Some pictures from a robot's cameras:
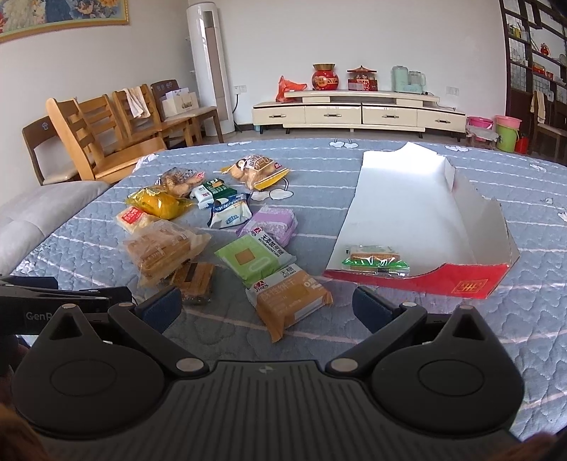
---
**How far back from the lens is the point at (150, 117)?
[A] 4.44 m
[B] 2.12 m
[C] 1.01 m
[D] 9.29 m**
[B] 2.12 m

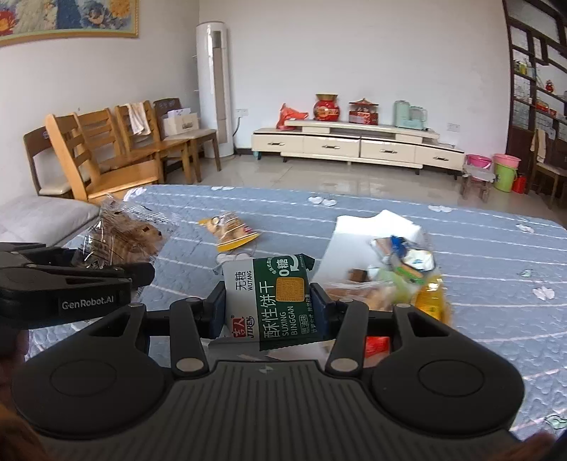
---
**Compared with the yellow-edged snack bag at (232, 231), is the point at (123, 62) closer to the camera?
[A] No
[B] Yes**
[A] No

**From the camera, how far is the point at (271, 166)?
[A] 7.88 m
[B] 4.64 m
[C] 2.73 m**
[C] 2.73 m

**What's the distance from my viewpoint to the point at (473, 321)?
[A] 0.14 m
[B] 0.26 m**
[B] 0.26 m

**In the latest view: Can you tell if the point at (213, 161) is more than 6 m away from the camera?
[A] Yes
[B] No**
[B] No

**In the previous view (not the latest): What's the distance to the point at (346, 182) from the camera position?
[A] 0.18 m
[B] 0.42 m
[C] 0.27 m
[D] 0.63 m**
[B] 0.42 m

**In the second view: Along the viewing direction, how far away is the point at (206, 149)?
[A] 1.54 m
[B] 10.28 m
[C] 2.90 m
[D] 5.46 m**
[C] 2.90 m

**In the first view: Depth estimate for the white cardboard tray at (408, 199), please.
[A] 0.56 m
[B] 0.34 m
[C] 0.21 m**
[B] 0.34 m

